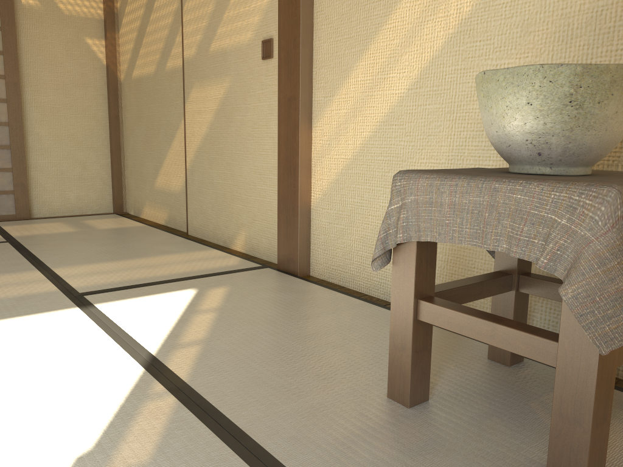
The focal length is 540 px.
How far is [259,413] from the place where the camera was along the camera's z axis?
51.9 inches

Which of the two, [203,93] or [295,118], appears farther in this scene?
[203,93]

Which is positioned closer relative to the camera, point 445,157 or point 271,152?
point 445,157

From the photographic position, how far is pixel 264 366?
1597 mm

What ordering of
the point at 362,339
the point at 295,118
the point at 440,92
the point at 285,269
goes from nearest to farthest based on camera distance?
1. the point at 362,339
2. the point at 440,92
3. the point at 295,118
4. the point at 285,269

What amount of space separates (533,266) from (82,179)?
4118mm

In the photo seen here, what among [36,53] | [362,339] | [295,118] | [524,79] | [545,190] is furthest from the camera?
[36,53]

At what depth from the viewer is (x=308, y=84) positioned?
257 cm

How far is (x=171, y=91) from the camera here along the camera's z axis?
13.0ft

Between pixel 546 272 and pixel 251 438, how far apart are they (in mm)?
1077

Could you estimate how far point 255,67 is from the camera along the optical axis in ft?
9.79

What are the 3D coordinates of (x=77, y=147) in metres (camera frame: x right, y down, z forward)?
(-2.04, -0.75, 4.71)

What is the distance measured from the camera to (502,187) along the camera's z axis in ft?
3.52

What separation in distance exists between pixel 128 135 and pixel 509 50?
379 cm

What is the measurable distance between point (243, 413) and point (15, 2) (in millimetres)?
4319

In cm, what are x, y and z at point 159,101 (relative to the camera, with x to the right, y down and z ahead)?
(-117, -101, 415)

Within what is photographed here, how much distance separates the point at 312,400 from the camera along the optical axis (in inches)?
54.8

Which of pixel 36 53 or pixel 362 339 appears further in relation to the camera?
pixel 36 53

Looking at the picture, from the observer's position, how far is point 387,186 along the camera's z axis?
2248 millimetres

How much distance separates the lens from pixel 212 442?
1.19 m

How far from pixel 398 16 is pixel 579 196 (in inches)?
55.7

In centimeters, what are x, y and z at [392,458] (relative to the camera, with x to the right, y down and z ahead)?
(17, 48, 114)

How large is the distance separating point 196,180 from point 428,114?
2.07 m
